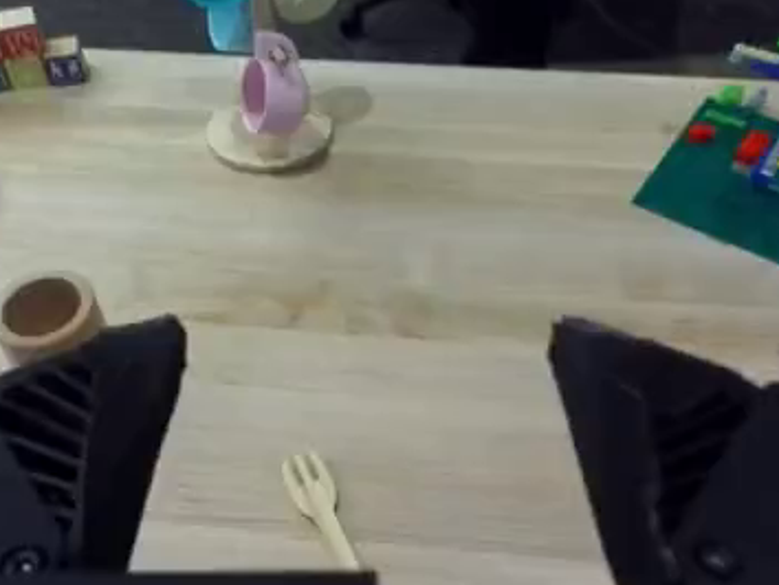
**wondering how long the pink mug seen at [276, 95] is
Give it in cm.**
7.0

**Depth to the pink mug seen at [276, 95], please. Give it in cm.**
56.3

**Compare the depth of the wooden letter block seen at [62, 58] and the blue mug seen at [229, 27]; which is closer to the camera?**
blue mug

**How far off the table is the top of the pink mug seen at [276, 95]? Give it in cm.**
10.3

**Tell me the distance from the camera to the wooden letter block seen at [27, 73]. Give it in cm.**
69.6

